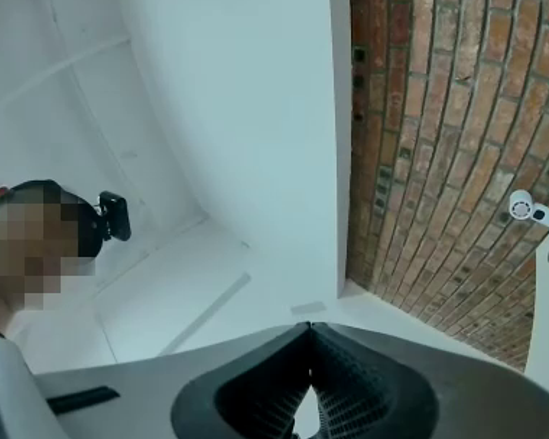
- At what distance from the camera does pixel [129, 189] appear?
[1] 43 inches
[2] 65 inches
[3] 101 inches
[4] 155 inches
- 2
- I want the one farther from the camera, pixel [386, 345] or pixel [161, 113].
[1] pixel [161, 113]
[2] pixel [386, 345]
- 1
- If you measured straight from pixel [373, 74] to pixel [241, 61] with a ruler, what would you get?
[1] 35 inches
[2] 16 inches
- 2
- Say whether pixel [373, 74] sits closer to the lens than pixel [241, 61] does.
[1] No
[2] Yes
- 2
